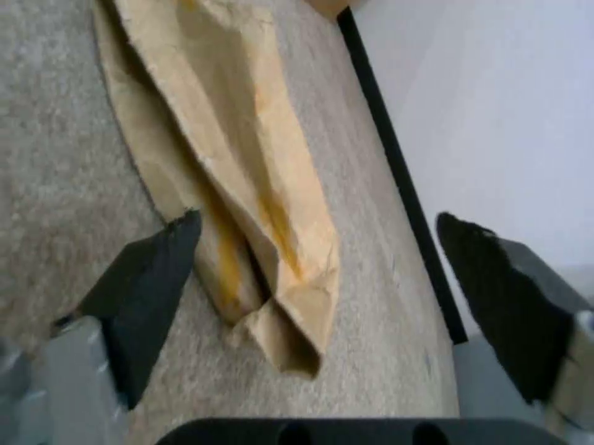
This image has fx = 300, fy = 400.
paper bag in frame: Yes
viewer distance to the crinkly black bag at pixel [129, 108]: Not in frame
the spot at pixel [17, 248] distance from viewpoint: 11.2 cm
